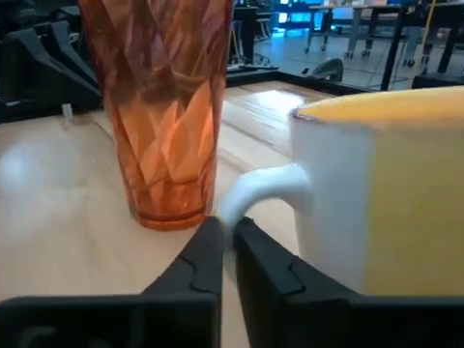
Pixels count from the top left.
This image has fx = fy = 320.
> What is the current distance between the fingertips and the handle at (259, 193)? [centimeters]
1.6
